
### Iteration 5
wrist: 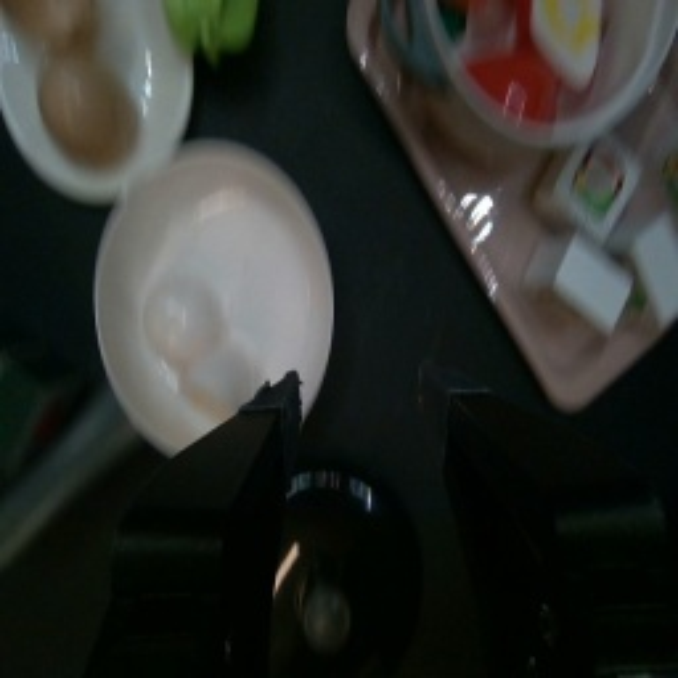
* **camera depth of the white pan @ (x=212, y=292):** 23.4 centimeters.
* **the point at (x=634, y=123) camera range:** 24.2 centimeters.

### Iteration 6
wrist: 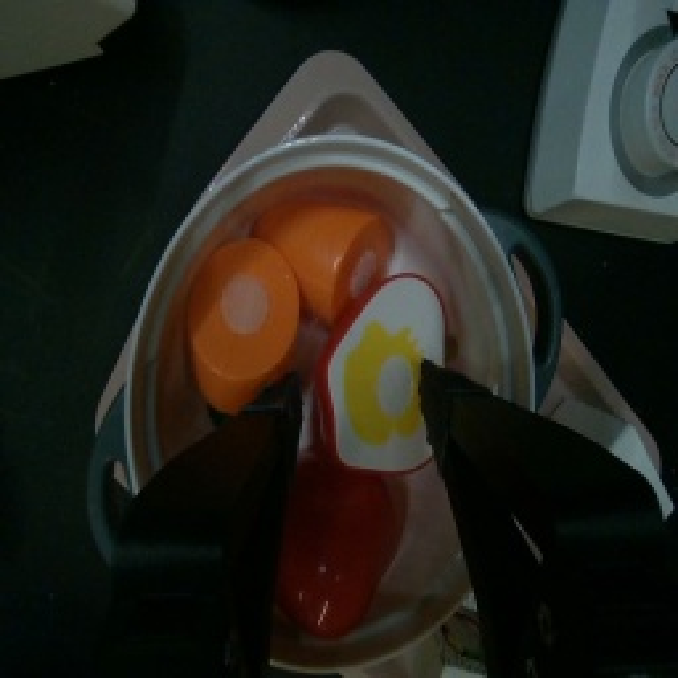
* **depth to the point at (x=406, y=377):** 14.0 centimeters.
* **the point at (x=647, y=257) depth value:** 19.6 centimeters.
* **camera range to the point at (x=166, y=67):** 15.7 centimeters.
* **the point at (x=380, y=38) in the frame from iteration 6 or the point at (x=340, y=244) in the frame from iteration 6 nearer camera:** The point at (x=340, y=244) in the frame from iteration 6.
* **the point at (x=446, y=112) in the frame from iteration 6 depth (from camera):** 17.4 centimeters.
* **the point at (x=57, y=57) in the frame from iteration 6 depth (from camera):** 14.1 centimeters.
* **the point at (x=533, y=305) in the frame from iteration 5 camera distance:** 24.3 centimeters.
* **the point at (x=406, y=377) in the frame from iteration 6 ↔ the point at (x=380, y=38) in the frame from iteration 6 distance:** 10.5 centimeters.
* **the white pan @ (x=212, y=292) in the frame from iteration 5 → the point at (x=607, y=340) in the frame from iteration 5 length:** 23.2 centimeters.
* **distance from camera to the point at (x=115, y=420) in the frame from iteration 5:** 23.1 centimeters.
